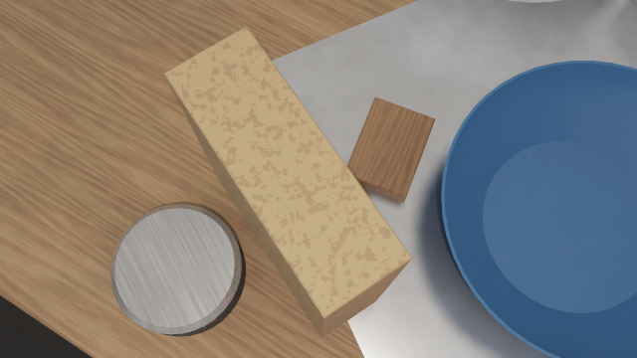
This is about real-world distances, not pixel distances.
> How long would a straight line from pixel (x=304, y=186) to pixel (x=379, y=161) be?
~0.18 m
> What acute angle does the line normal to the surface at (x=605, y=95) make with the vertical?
~55 degrees
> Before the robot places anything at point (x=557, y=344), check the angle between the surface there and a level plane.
~56 degrees
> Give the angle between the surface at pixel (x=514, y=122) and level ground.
~50 degrees
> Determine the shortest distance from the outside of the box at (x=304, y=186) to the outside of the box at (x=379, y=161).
~0.03 m
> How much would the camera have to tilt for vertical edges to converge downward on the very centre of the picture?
~17 degrees
